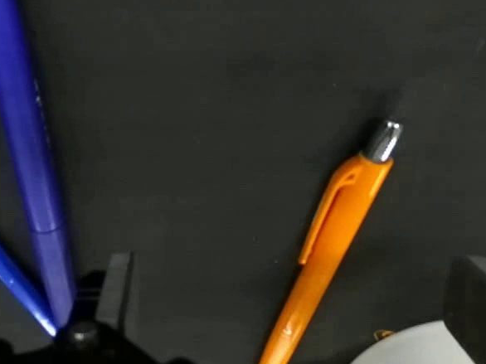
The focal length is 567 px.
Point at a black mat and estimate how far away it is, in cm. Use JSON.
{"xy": [188, 12], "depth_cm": 14.6}
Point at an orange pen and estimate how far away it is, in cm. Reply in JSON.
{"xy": [326, 254], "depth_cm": 19.1}
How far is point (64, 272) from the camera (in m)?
0.185
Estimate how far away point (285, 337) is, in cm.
21.8
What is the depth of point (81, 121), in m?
0.164
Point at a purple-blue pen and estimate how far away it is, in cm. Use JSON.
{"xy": [12, 86], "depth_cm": 14.6}
